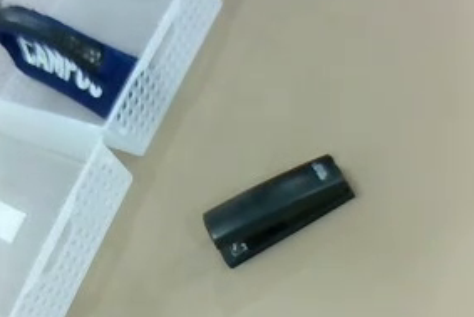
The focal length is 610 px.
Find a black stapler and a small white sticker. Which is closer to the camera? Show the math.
Black stapler: pixel (263, 215), depth: about 45.8 cm
Small white sticker: pixel (7, 217), depth: about 64.8 cm
Depths: 45.8 < 64.8
Answer: black stapler
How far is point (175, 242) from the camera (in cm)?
53.7
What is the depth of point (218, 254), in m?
0.51
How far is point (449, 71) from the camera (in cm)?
47.2
